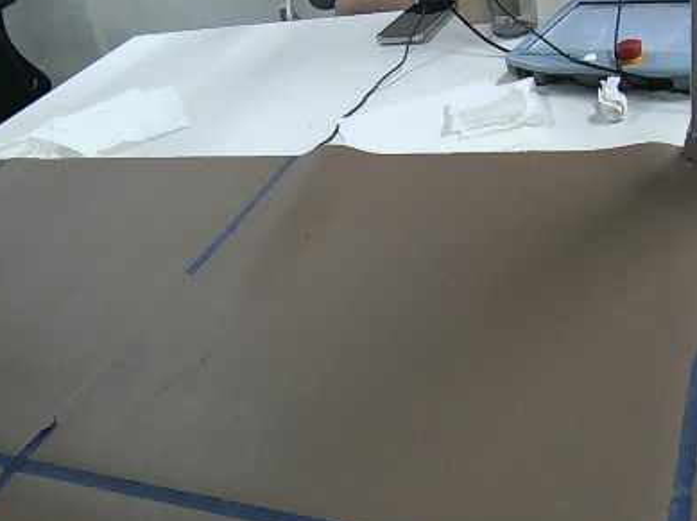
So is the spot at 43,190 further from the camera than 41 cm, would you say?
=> yes
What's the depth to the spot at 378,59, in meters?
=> ~1.273 m
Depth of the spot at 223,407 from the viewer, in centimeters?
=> ~53.1 cm
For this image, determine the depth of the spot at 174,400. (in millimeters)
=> ~551 mm
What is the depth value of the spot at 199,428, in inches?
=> ~20.5 in
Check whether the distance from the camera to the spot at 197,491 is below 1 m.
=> yes
